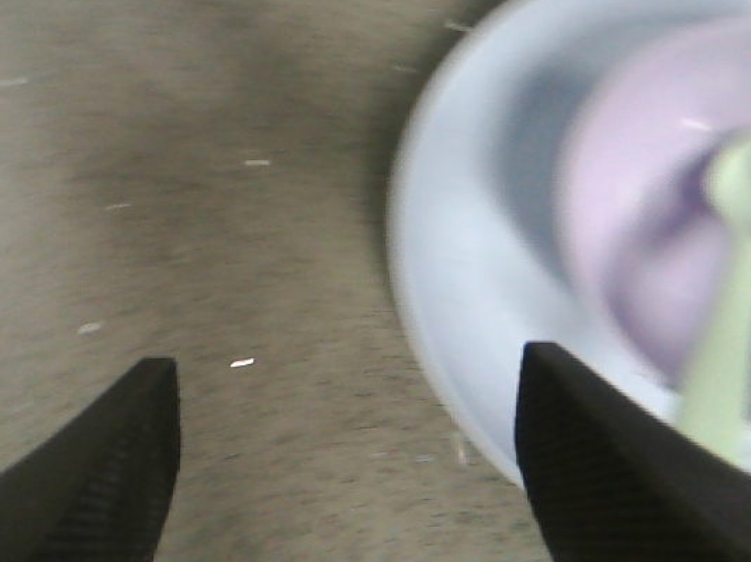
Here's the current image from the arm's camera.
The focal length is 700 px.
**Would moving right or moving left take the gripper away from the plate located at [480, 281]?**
Left

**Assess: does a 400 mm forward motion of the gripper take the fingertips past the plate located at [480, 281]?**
Yes

